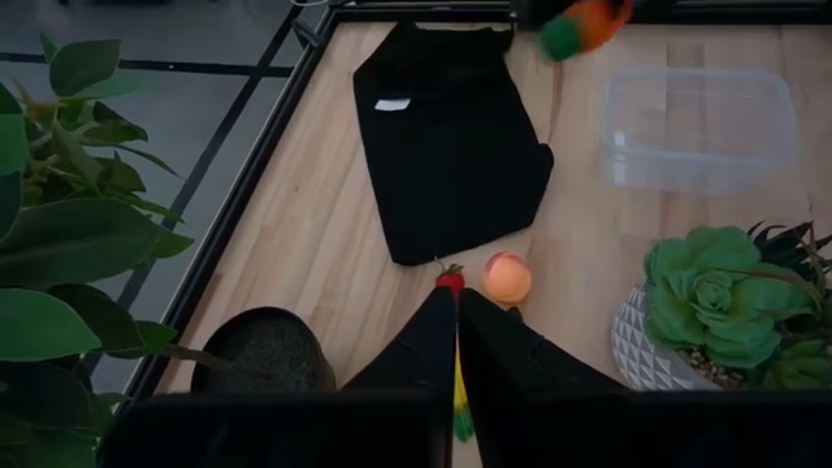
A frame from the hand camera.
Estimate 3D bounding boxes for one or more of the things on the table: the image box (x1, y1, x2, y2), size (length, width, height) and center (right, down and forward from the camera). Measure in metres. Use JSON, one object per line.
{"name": "clear plastic container", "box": [603, 69, 798, 195], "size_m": [0.205, 0.188, 0.084], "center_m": [0.320, -0.141, 0.476]}
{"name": "black cloth", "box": [354, 22, 554, 265], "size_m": [0.379, 0.235, 0.034], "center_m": [0.040, -0.156, 0.574]}

